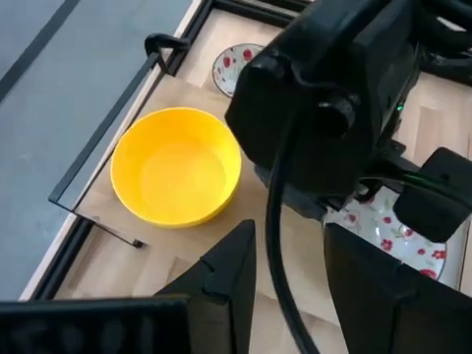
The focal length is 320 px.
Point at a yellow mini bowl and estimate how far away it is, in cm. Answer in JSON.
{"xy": [176, 177], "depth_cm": 35.7}
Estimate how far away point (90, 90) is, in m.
1.457
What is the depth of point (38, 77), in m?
1.463
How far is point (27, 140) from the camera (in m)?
1.352
